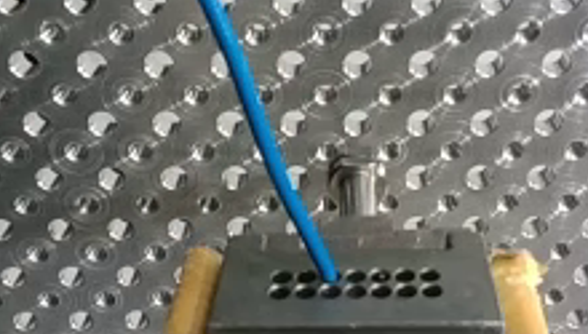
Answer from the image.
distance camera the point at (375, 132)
It's 251 millimeters away.
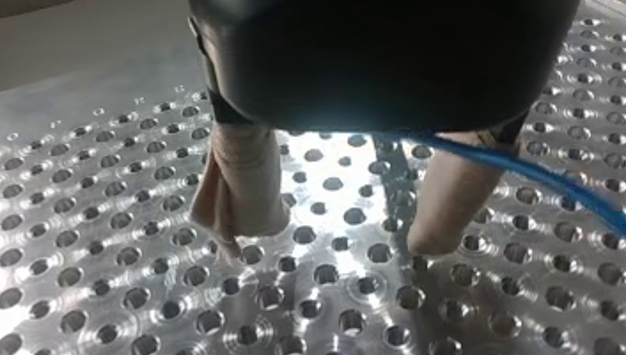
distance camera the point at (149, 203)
It's 215 millimeters away.
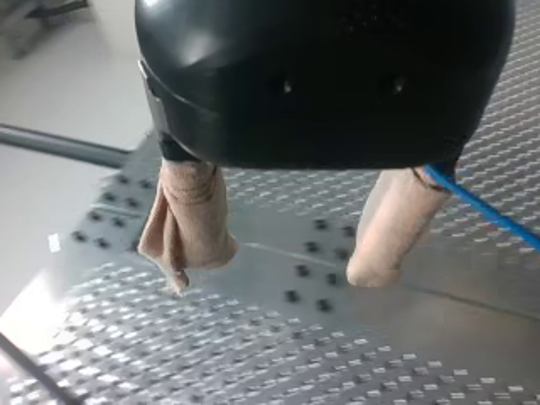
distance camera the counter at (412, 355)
It's 418 millimeters away.
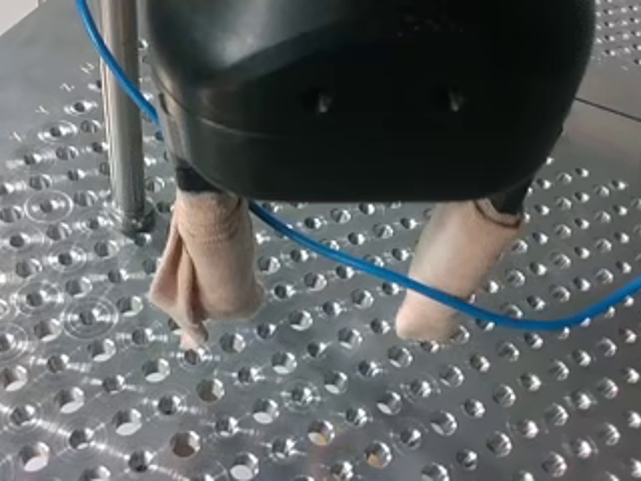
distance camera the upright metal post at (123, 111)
It's 205 millimeters away.
